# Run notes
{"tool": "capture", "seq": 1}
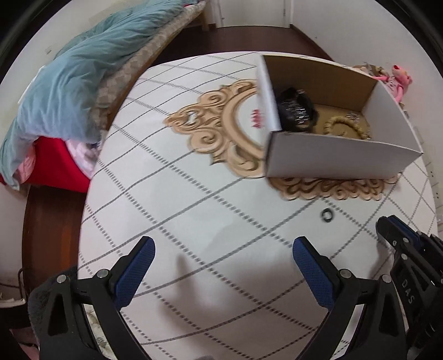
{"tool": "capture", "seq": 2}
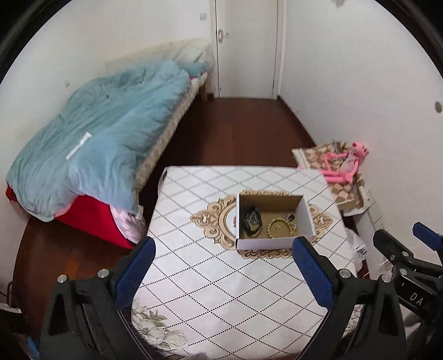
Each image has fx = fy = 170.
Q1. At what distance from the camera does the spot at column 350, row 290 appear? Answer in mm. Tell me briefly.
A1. Roughly 50 millimeters.

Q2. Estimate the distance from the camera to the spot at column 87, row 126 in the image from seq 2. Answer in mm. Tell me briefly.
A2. Roughly 706 millimeters from the viewpoint.

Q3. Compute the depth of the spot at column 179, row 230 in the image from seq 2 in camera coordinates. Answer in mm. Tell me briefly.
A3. 434 millimeters or so.

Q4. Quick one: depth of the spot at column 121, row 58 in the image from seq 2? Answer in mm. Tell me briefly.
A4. 1614 millimeters.

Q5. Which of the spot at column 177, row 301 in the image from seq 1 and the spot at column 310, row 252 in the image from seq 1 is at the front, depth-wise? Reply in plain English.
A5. The spot at column 310, row 252 in the image from seq 1.

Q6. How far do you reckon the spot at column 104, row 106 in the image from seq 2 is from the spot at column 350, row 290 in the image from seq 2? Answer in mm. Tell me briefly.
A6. roughly 1482 millimeters

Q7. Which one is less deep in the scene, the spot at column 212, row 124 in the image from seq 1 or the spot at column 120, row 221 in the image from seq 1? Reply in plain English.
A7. The spot at column 120, row 221 in the image from seq 1, by the look of it.

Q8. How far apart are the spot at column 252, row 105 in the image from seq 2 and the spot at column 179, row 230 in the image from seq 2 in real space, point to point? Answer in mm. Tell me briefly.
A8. Around 2080 millimeters.

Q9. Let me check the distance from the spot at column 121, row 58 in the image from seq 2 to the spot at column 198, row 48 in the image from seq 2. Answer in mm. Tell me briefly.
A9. Straight line: 1229 millimeters.

